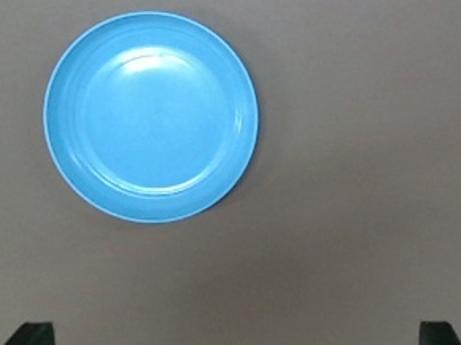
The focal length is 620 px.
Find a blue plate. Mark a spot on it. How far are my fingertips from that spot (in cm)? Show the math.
Where the fingertips would meet: pixel (239, 335), depth ≈ 16.4 cm
Blue plate: pixel (151, 110), depth ≈ 59.0 cm
Ahead = object depth − fingertip depth = 59.0 − 16.4 = 42.6 cm
Right of the fingertips ≈ -11.1 cm
Down from the fingertips ≈ -5.5 cm
Straight-line distance = √(ahead² + right² + down²) = √(42.6² + (-11.1)² + (-5.5)²) = 44.4 cm
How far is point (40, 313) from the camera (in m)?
0.610
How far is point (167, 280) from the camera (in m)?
0.612
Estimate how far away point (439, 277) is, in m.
0.622
